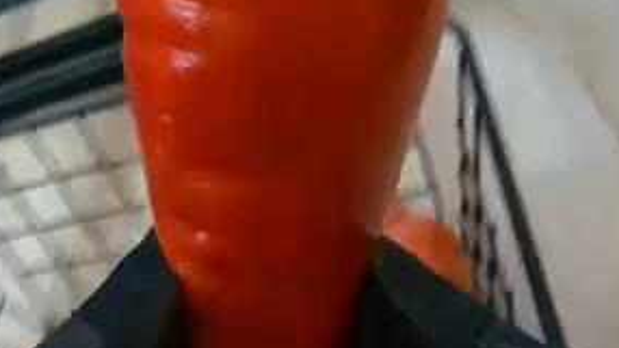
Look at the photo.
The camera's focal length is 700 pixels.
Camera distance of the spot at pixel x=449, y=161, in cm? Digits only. 38.9
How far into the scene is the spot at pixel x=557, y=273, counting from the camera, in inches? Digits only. 13.1
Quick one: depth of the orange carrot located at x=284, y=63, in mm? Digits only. 71
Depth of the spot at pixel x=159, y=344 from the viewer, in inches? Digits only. 2.7
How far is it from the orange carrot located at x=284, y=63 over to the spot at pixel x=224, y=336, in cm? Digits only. 3.5
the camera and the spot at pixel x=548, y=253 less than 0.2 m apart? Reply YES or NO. NO
